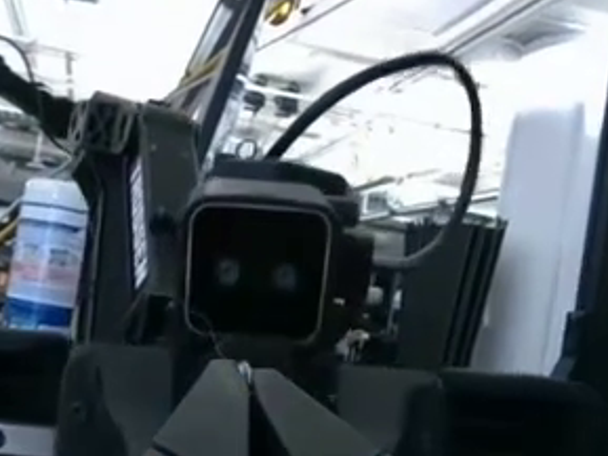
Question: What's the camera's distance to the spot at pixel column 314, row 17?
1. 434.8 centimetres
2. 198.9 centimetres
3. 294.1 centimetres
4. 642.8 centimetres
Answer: 1.

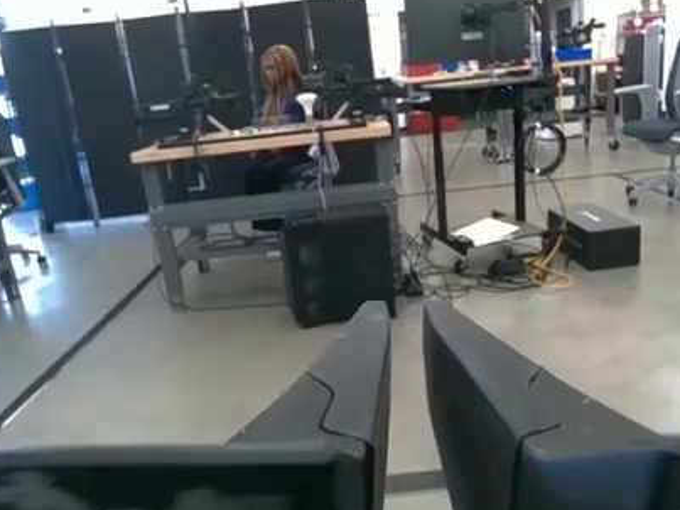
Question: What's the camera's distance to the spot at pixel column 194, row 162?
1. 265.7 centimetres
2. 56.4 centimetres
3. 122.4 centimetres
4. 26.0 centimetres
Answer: 1.

